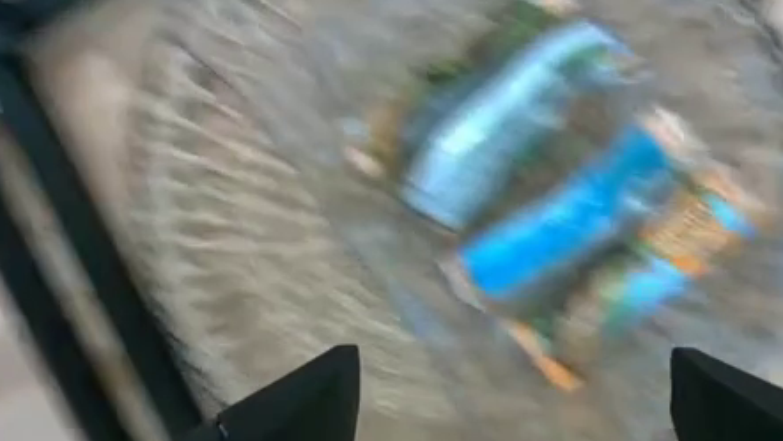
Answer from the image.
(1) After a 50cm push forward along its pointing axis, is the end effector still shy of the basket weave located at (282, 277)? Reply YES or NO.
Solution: NO.
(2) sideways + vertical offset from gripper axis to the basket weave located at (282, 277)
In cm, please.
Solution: The gripper should go 12cm left and 6cm down.
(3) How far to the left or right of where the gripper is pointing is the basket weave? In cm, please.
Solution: Looks like 12cm left.
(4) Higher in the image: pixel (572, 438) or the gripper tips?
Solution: In the image, the gripper tips appear higher than pixel (572, 438).
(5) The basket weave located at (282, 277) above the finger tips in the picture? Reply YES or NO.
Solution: YES.
